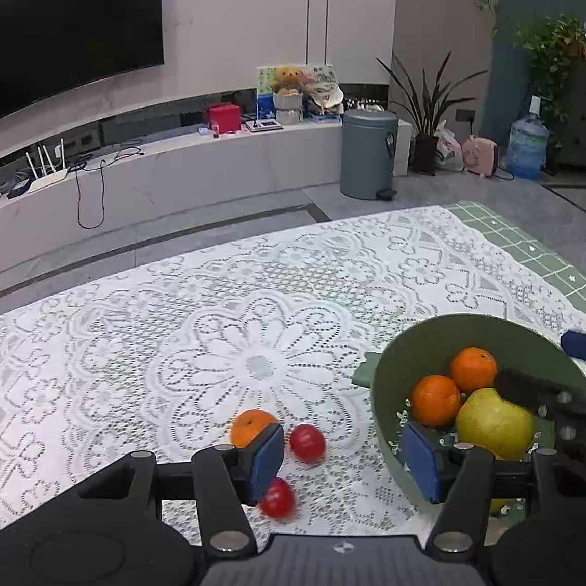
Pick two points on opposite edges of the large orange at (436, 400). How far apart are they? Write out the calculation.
Physical size: about 4.5 cm
Edges: (410, 400), (460, 400)
Size in the image = 460 - 410 = 50 px
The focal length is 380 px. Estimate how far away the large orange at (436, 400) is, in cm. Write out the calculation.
Depth = focal length * physical size / size in the image = 380 * 4.5 / 50 = 34.2 cm
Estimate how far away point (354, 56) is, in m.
1.610
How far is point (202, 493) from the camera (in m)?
0.078
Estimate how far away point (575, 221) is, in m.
1.787
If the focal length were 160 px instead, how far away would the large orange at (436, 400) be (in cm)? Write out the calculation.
Depth = focal length * physical size / size in the image = 160 * 4.5 / 50 = 14.4 cm
